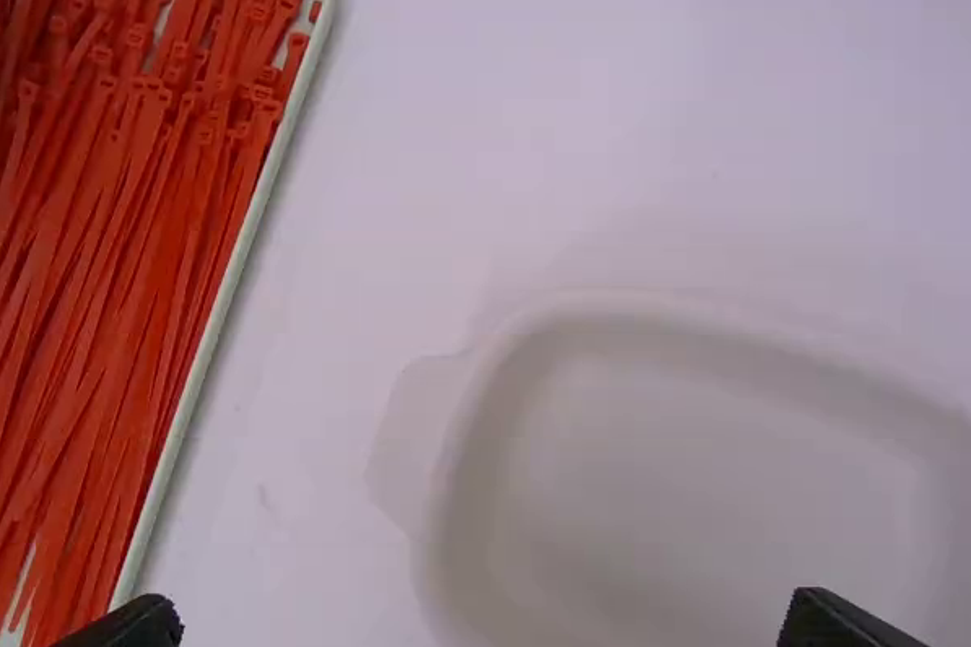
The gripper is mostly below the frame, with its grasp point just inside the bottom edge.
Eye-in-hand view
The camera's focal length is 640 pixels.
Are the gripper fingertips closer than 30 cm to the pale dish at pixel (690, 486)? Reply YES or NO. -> YES.
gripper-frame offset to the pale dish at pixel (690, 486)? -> 7.8 cm to the right, then 6.3 cm down, then 13.1 cm forward.
